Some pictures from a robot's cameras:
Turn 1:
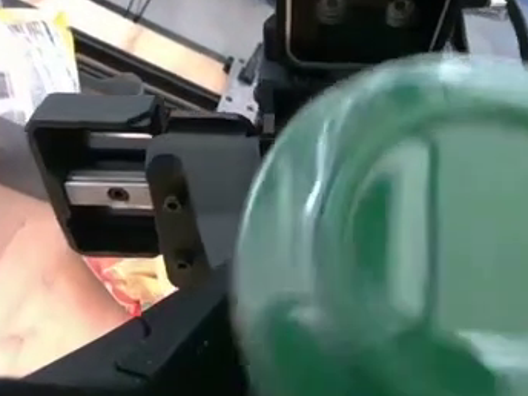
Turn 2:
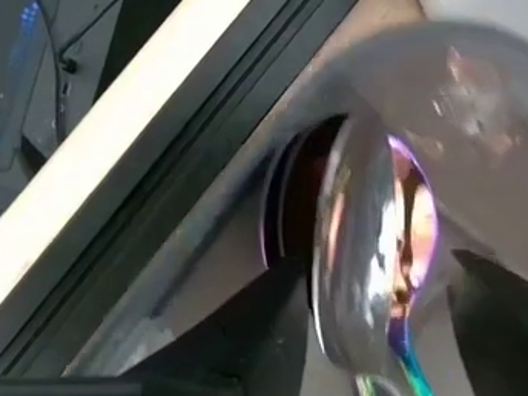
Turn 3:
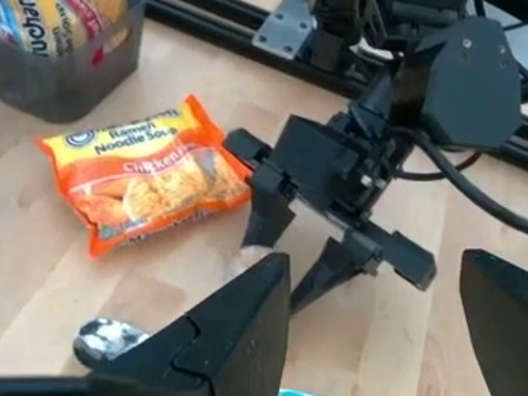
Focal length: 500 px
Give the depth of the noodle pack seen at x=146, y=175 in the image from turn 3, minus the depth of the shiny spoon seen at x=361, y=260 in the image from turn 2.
0.272 m
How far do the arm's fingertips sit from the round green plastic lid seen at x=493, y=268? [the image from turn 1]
0.043 m
